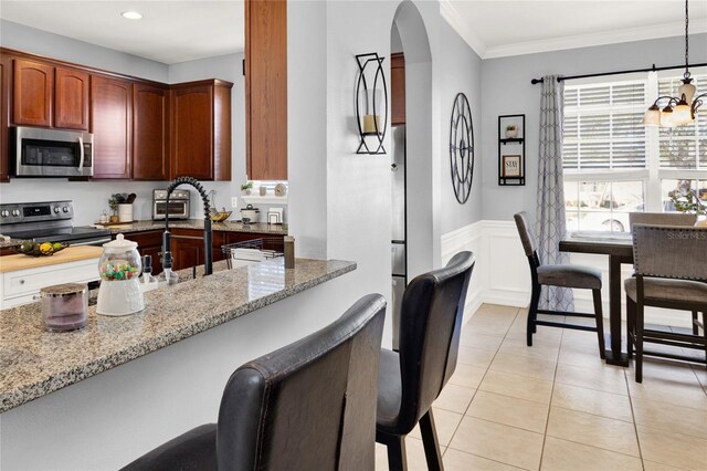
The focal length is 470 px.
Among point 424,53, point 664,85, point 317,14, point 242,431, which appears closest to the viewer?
point 242,431

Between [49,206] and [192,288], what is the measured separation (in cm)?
339

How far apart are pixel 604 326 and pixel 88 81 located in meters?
5.16

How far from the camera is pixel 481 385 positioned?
301cm

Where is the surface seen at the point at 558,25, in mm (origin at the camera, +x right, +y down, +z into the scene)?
(1841, -1880, 4180)

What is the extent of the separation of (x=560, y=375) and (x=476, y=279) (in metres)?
1.77

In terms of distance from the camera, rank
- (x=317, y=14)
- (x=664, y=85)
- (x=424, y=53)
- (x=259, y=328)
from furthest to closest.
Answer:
(x=664, y=85)
(x=424, y=53)
(x=317, y=14)
(x=259, y=328)

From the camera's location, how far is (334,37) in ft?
6.36

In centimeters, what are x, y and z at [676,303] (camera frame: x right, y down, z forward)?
(204, 43, 294)

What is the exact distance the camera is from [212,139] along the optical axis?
15.4 ft

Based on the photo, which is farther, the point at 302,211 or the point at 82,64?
the point at 82,64

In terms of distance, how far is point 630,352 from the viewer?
3.36m

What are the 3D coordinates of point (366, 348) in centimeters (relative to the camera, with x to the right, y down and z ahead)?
(2, 21, 84)

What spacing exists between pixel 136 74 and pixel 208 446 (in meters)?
4.80

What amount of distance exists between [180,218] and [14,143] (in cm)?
170

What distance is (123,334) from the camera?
1028mm

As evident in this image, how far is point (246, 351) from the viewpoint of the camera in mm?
1550

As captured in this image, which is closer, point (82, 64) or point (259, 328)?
point (259, 328)

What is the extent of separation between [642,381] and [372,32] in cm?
273

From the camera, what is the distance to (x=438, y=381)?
142 cm

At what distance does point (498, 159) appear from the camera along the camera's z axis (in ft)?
16.1

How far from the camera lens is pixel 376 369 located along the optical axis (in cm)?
95

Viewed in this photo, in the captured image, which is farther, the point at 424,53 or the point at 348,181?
the point at 424,53
